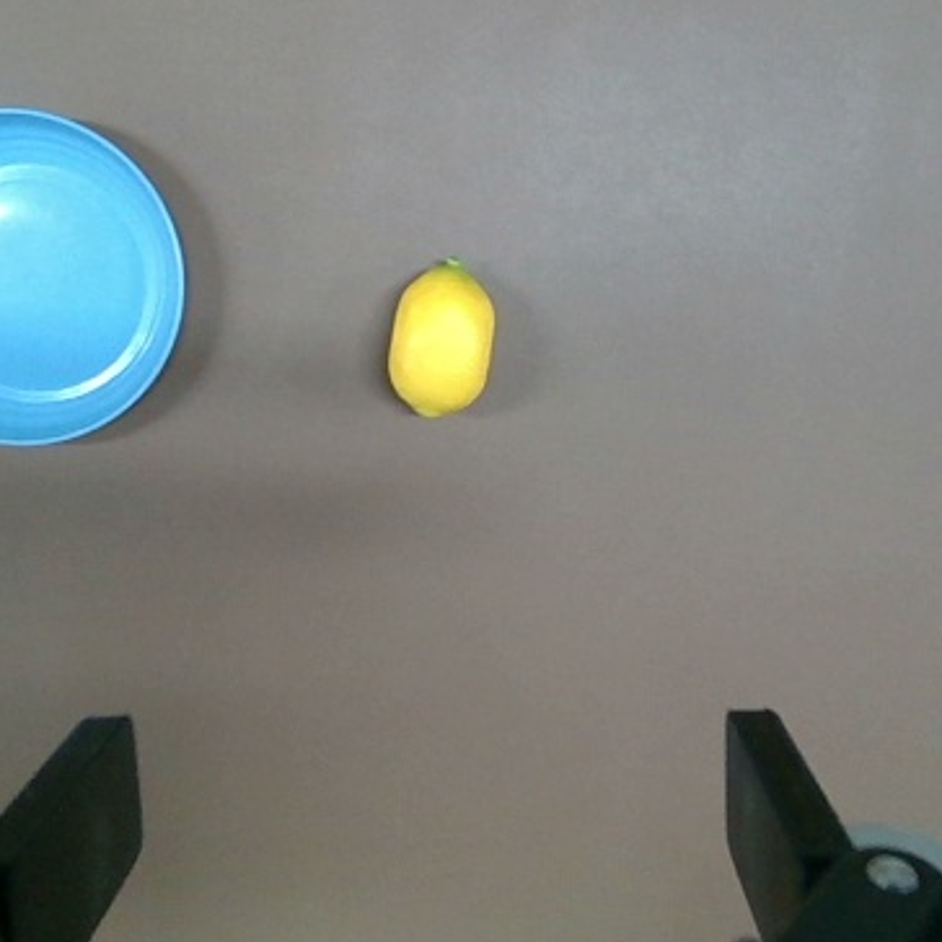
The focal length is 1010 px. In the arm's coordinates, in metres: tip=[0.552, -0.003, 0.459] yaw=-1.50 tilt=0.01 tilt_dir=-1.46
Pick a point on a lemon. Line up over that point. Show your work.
Lemon: pixel (438, 340)
Going straight down, the gripper lands at: (467, 383)
Offset right in the picture ≈ -0.015 m
Offset up in the picture ≈ 0.025 m
Picture right, in the arm's axes = (cos(yaw), sin(yaw)) = (cos(-1.50), sin(-1.50)) = (0.071, -0.997)
Picture up, in the arm's axes = (-sin(yaw), cos(yaw)) = (0.997, 0.071)
Move = offset right × picture right + offset up × picture up = -0.015 × (0.071, -0.997) + 0.025 × (0.997, 0.071) = (0.024, 0.017) m
Goal = tip + move = (0.552, -0.003) + (0.024, 0.017) = (0.576, 0.014) m
Length of the move = √(0.024² + 0.017²) = 0.029 m
Lined up already (within 0.02 m)? 0.029 ≥ 0.02, so no
